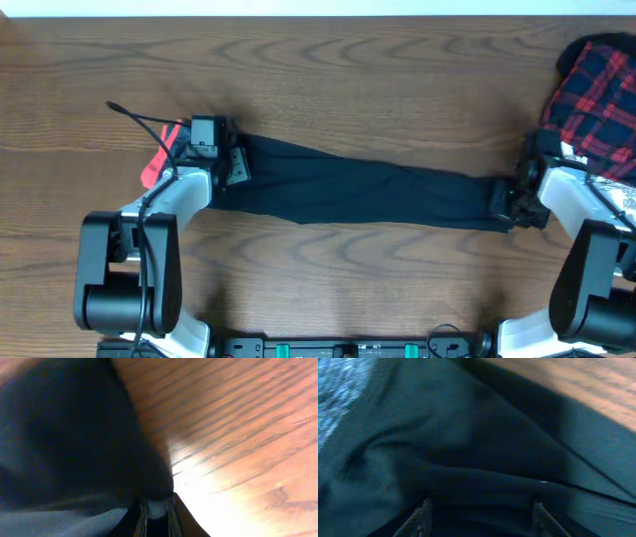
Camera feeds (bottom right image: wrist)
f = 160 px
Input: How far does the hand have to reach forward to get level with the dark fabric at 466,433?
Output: Roughly 3.0 centimetres.
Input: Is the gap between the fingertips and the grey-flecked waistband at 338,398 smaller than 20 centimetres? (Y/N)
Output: Y
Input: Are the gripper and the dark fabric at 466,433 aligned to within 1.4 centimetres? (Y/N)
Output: N
